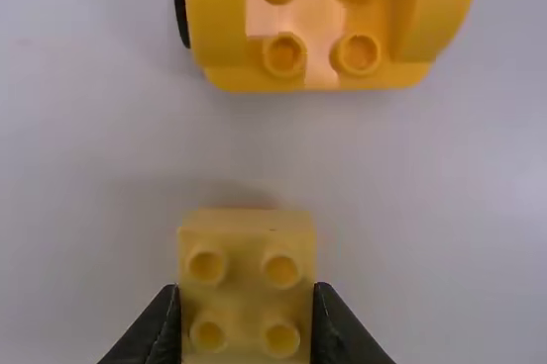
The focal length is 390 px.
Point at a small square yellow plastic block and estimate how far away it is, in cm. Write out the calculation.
Position in the image: (246, 259)
Endpoints: (180, 291), (311, 296)
Apparent size = √((311 - 180)² + (296 - 291)²) = 131 px
Actual size ≈ 3.0 cm
Distance = focal length × actual size / apparent size = 390 × 3.0 / 131 = 8.9 cm
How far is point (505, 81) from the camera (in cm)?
10.8
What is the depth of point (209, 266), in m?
0.09
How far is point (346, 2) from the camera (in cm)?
8.1
